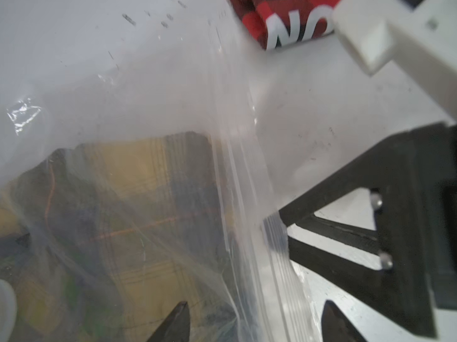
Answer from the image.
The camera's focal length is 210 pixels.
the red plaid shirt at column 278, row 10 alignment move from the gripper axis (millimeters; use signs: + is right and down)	36, -129
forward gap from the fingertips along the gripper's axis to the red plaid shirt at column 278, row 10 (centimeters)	16.7
